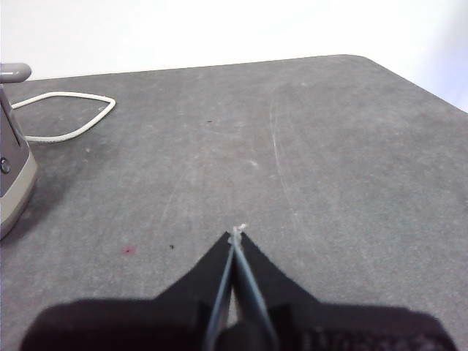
Along the approach axis only, how far from the fingertips to the button? -> 15.2cm
Is the button left or right of the gripper, and by how much? -> 20.1cm left
